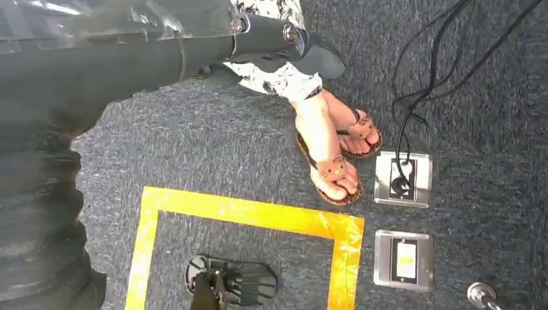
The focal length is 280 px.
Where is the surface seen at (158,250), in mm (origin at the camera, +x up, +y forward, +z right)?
(-272, 788, -345)

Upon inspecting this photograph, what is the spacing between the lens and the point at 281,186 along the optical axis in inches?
27.97

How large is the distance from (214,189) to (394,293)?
50.9cm

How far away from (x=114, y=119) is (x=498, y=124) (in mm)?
1050

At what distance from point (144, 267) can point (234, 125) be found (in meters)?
0.487

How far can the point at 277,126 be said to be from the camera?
2.390 feet

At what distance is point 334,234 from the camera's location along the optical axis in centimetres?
66.6

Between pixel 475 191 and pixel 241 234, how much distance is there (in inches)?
21.92

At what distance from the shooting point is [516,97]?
0.594 m

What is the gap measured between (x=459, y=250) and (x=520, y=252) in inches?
4.36

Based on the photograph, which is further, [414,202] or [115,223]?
[115,223]

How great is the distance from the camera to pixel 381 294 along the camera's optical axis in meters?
0.627

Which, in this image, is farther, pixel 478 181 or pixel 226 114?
pixel 226 114

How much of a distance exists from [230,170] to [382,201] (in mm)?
394

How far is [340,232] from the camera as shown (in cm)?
66.3

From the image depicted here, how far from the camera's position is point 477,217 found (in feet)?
1.942

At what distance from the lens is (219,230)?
743 millimetres

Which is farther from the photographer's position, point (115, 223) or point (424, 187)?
point (115, 223)

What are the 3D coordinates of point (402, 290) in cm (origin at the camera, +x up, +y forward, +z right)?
(-30.4, 61.6, 27.8)

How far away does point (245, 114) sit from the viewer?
75.8 centimetres

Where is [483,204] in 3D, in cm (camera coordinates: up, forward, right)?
(-10.5, 59.1, 44.3)
